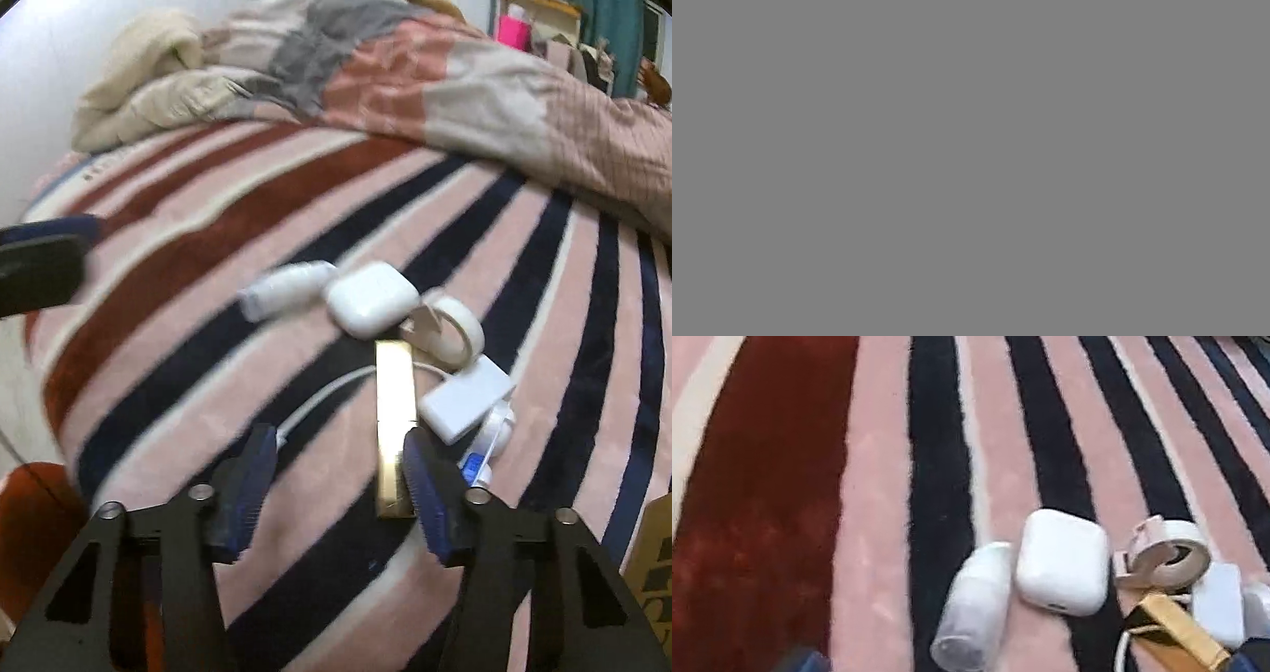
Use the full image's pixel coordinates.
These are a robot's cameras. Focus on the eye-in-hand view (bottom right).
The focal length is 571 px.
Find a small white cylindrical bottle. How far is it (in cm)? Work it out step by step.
Location: (974, 622)
Edge pixels: (947, 599), (1006, 617)
Apparent size = sqrt((1006 - 947)^2 + (617 - 599)^2) = 62 px
Physical size: about 2.5 cm
Distance from the camera = focal length * physical size / apparent size = 571 * 2.5 / 62 = 23.0 cm
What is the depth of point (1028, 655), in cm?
23.3
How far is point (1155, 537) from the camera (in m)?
0.262
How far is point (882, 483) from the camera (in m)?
0.271
